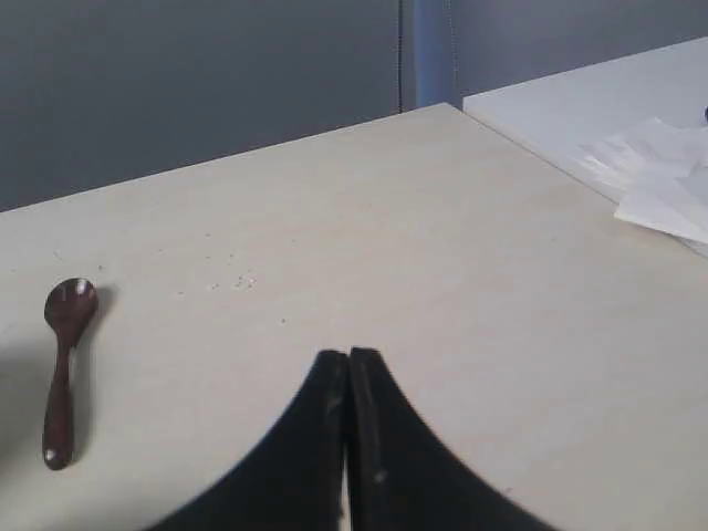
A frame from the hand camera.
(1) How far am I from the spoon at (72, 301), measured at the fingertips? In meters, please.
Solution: 0.385 meters
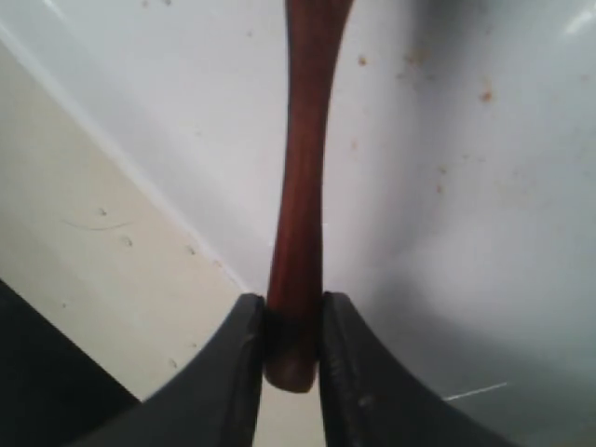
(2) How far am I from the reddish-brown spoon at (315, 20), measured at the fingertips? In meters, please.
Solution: 0.074 meters
